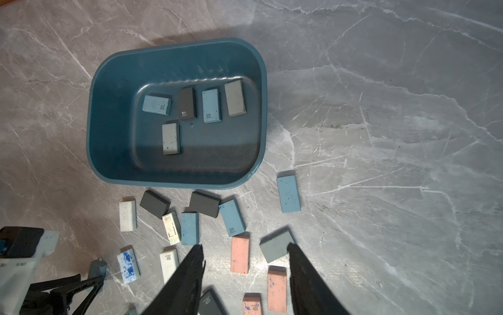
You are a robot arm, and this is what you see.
If the pale gray eraser at pixel column 170, row 128 were knocked straight sideways toward the farther of the photo's left and right edges, which edge would it head for, left or right?
Answer:
right
Sweeping left in the camera image, does the gripper travel away from or toward the pale gray eraser at pixel column 170, row 128?
Answer:
toward
